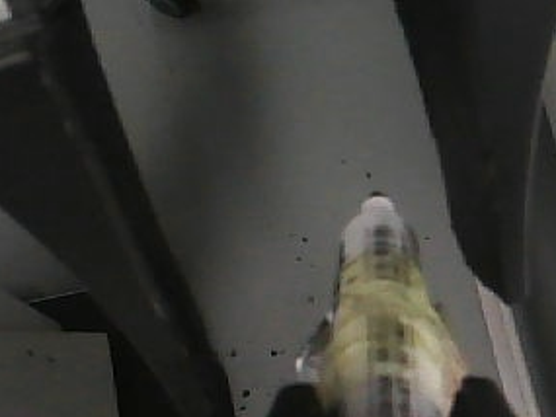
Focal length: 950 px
From where the picture was taken, the point at (188, 382) is about 168 mm away.
From where the picture was taken, the point at (178, 328) is about 161 mm away.
From where the picture was taken, the point at (102, 162) is about 142 mm away.
From where the picture was taken, the point at (268, 92) is about 1320 mm away.
From where the picture was taken, the point at (391, 367) is about 115 mm away.
From where the picture was taken, the point at (478, 396) is about 107 mm away.
Relative to the camera, the point at (149, 242) sits at a depth of 154 mm.
Straight-line distance, the point at (478, 396) to the point at (188, 382): 73 mm.
